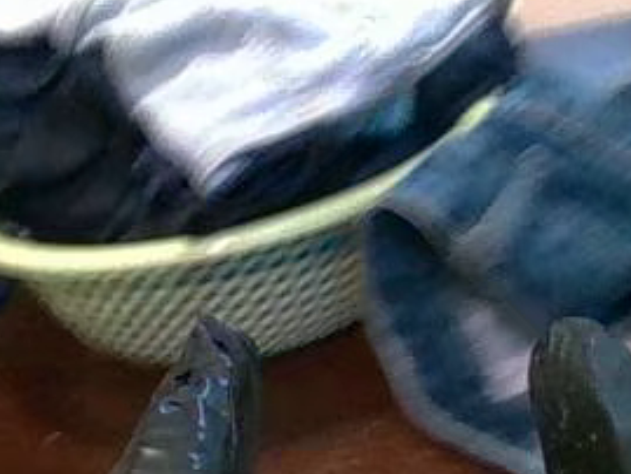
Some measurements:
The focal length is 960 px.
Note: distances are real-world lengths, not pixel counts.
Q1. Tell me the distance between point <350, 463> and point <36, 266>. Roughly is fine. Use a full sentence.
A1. The distance of point <350, 463> from point <36, 266> is about 17 centimetres.

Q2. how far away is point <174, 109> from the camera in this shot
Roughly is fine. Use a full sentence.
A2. Point <174, 109> appears at a camera distance of 44 centimetres.

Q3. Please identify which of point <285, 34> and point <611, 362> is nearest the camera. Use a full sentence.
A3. Of the two, point <285, 34> and point <611, 362>, the one nearest the camera is point <611, 362>.

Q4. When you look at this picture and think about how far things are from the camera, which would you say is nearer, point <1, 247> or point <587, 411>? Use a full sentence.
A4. In the depth comparison of point <1, 247> and point <587, 411>, the closer one is point <587, 411>.

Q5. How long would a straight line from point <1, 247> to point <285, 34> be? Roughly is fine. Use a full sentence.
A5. Point <285, 34> lies at a distance from point <1, 247> of about 17 centimetres.

